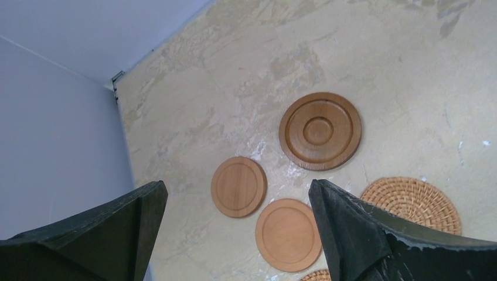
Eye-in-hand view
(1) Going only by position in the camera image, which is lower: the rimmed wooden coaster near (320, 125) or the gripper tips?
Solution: the gripper tips
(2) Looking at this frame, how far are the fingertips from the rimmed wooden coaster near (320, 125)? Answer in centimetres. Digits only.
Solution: 22.5
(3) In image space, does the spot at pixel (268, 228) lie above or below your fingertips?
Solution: below
